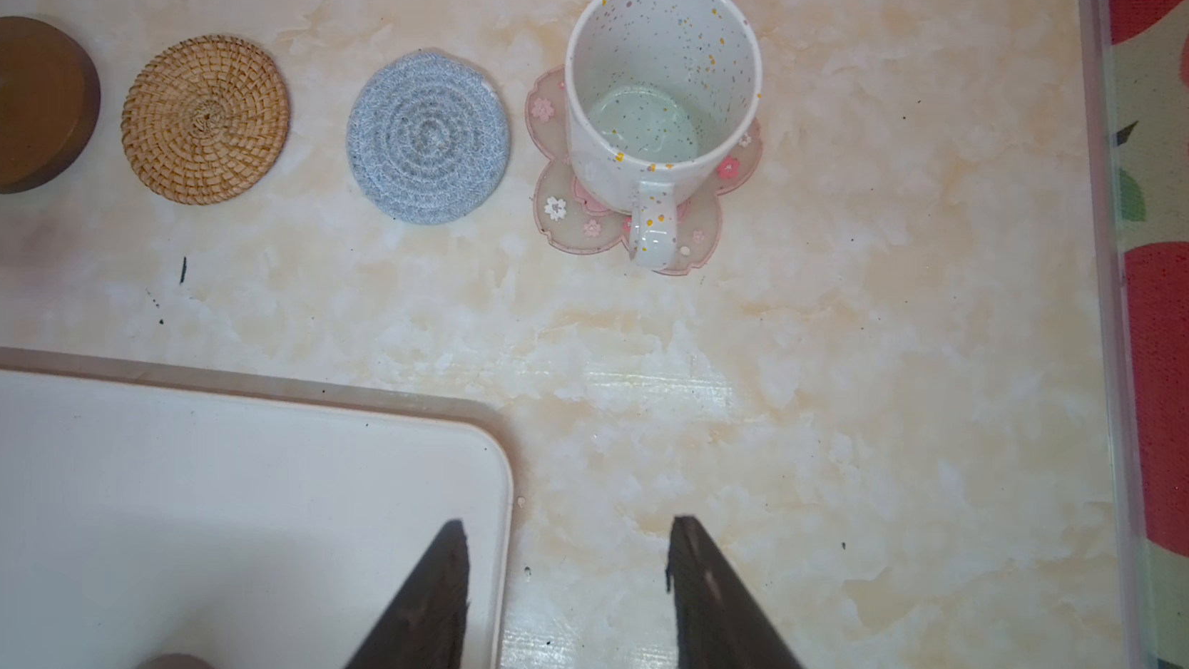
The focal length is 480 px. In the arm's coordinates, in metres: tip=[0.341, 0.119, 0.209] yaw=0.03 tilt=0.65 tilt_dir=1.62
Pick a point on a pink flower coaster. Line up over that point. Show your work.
Pink flower coaster: pixel (555, 197)
Going straight down, the gripper lands at: (568, 426)
Error right in the picture ≈ -0.008 m
Error up in the picture ≈ 0.133 m
Picture right, in the arm's axes = (cos(yaw), sin(yaw)) = (cos(0.03), sin(0.03)) = (1.000, 0.030)
Picture up, in the arm's axes = (-sin(yaw), cos(yaw)) = (-0.030, 1.000)
Move = error right × picture right + error up × picture up = -0.008 × (1.000, 0.030) + 0.133 × (-0.030, 1.000) = (-0.012, 0.133) m
Goal = tip + move = (0.341, 0.119) + (-0.012, 0.133) = (0.329, 0.252) m
Length of the move = √((-0.012)² + 0.133²) = 0.134 m
Lined up to begin with (within 0.02 m)? 0.134 ≥ 0.02, so no
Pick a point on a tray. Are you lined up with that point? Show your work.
Tray: pixel (98, 456)
Going straight down, the gripper lands at: (568, 426)
Error right in the picture ≈ -0.280 m
Error up in the picture ≈ -0.014 m
Picture right, in the arm's axes = (cos(yaw), sin(yaw)) = (cos(0.03), sin(0.03)) = (1.000, 0.030)
Picture up, in the arm's axes = (-sin(yaw), cos(yaw)) = (-0.030, 1.000)
Move = error right × picture right + error up × picture up = -0.280 × (1.000, 0.030) + (-0.014) × (-0.030, 1.000) = (-0.280, -0.022) m
Goal = tip + move = (0.341, 0.119) + (-0.280, -0.022) = (0.061, 0.097) m
Length of the move = √((-0.280)² + (-0.022)²) = 0.281 m
Lined up (within 0.02 m)? 0.281 ≥ 0.02, so no
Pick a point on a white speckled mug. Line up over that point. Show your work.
White speckled mug: pixel (662, 85)
Going straight down, the gripper lands at: (568, 426)
Error right in the picture ≈ 0.060 m
Error up in the picture ≈ 0.193 m
Picture right, in the arm's axes = (cos(yaw), sin(yaw)) = (cos(0.03), sin(0.03)) = (1.000, 0.030)
Picture up, in the arm's axes = (-sin(yaw), cos(yaw)) = (-0.030, 1.000)
Move = error right × picture right + error up × picture up = 0.060 × (1.000, 0.030) + 0.193 × (-0.030, 1.000) = (0.054, 0.195) m
Goal = tip + move = (0.341, 0.119) + (0.054, 0.195) = (0.395, 0.314) m
Length of the move = √(0.054² + 0.195²) = 0.202 m
Lined up to begin with (within 0.02 m)? 0.202 ≥ 0.02, so no
